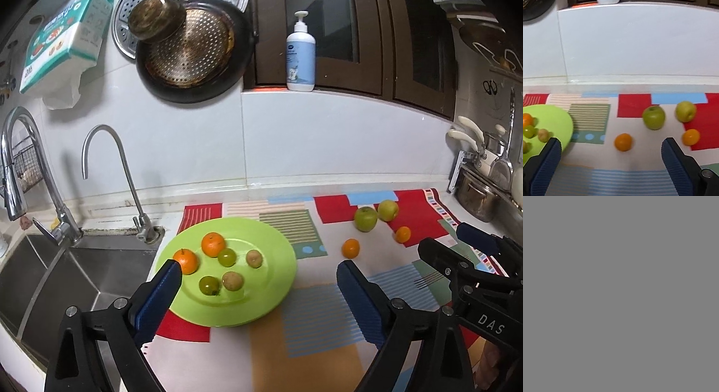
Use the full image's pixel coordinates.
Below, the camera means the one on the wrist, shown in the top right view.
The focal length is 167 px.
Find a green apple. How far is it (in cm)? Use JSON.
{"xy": [654, 117], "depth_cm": 32.2}
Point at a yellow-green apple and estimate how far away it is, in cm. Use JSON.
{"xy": [685, 111], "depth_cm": 33.2}
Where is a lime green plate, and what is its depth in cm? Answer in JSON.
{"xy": [560, 121], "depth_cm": 36.2}
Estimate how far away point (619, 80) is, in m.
0.45
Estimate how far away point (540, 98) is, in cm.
45.9
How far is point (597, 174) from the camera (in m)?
0.26
